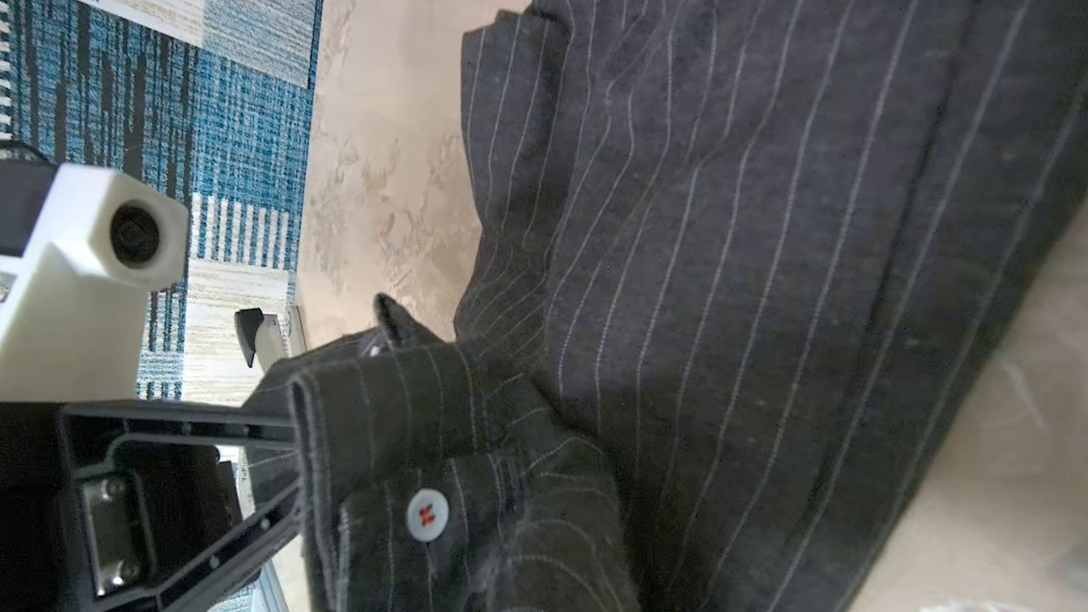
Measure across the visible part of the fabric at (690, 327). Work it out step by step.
Actual span ≈ 19.7 cm
Edge pixels: (476, 206), (926, 462)
Span in the image = √((926 - 476)² + (462 - 206)²) = 518 px
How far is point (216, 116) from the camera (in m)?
0.516
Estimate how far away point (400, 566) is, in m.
0.105
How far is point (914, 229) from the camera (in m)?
0.105
